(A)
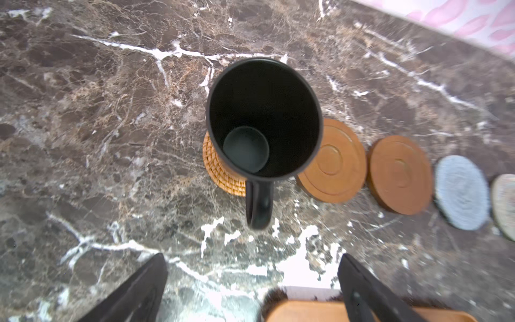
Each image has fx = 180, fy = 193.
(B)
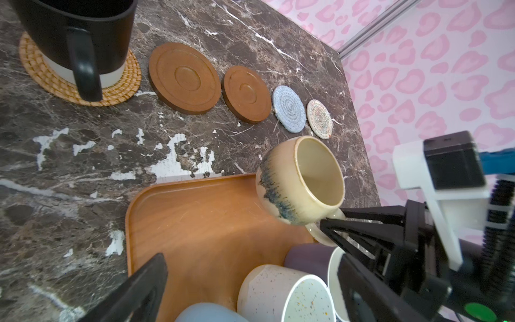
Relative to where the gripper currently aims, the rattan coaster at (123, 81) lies 6 in left and 3 in up.
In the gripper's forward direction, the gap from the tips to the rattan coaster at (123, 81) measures 7 in.
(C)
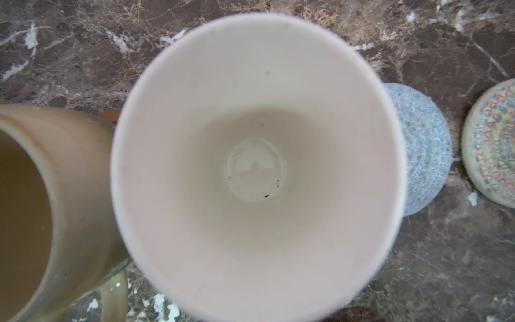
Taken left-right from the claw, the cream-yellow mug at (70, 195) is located 3 in left.
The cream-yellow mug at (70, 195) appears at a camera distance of 3 in.
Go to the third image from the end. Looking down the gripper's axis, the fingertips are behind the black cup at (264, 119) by 5 in.
